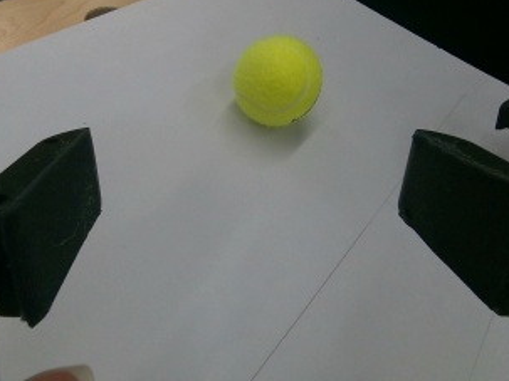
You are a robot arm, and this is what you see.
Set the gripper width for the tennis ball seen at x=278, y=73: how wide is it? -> ~6.2 cm
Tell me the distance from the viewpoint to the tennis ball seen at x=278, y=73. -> ~24.5 cm
